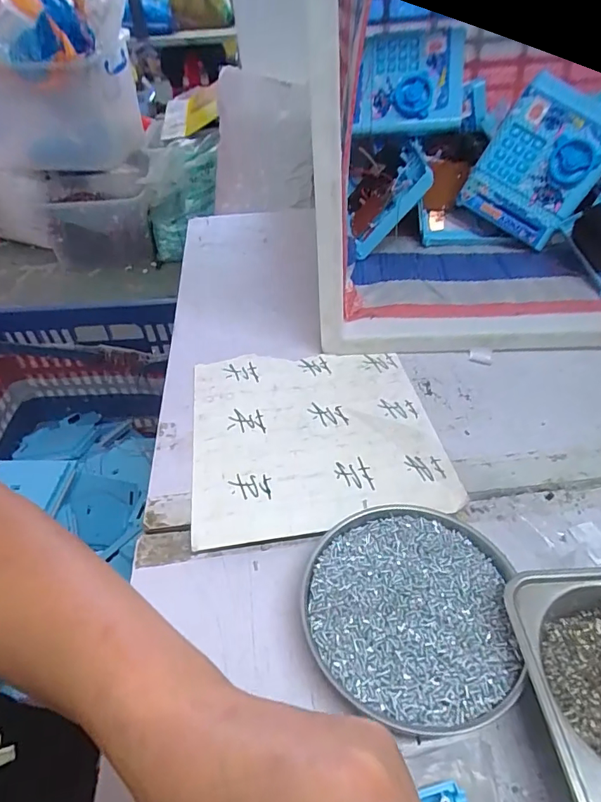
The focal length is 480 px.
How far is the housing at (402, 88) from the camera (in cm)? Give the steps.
Endpoints: (358, 81), (462, 81)
Real size ≈ 14.1 cm
Size in the image = 462 - 358 = 104 px
Depth = focal length · real size / size in the image = 480 · 14.1 / 104 = 65.1 cm
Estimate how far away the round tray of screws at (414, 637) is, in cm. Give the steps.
Endpoints: (416, 506), (416, 738)
Real size ≈ 14.8 cm
Size in the image = 738 - 506 = 232 px
Depth = focal length · real size / size in the image = 480 · 14.8 / 232 = 30.6 cm
